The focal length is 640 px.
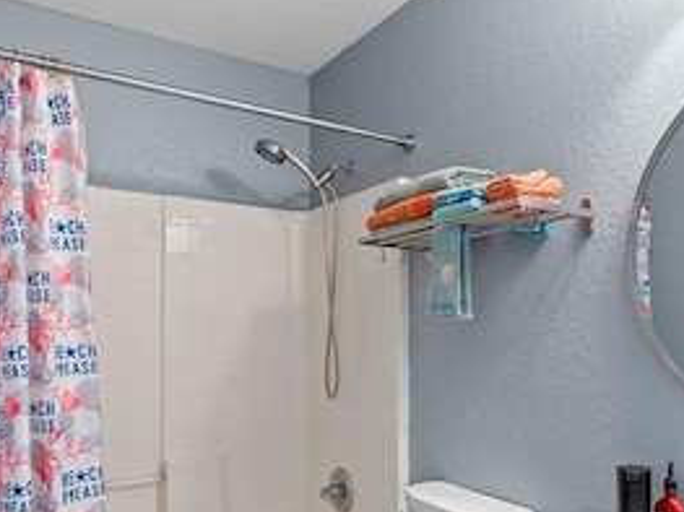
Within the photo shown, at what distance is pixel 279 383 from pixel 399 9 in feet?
4.67

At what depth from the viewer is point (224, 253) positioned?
2.52 m

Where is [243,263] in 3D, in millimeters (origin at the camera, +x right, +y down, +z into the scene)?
(-364, 52, 2547)

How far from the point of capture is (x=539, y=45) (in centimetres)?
169

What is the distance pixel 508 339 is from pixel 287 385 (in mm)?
1141

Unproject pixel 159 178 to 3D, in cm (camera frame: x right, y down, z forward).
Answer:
(-65, -26, 251)

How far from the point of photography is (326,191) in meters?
2.56

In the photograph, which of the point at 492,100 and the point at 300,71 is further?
the point at 300,71

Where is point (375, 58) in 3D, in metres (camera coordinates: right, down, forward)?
(0.14, -0.67, 2.39)

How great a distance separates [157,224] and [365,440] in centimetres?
108

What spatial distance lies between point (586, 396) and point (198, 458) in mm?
1498

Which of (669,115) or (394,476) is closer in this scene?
(669,115)

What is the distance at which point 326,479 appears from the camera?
7.72 ft

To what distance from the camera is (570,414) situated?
1.46m

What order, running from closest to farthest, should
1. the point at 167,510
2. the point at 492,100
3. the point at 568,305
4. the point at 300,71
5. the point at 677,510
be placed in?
the point at 677,510 → the point at 568,305 → the point at 492,100 → the point at 167,510 → the point at 300,71

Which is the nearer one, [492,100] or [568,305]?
[568,305]

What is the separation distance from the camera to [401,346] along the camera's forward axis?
2037 millimetres

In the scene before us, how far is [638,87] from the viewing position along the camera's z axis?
1418 mm

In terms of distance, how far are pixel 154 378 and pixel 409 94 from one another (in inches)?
52.3

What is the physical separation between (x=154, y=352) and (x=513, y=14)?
1.61m

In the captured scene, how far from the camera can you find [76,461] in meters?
1.51

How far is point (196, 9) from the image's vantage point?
7.67 ft

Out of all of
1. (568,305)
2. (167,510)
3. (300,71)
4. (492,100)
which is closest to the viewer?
(568,305)
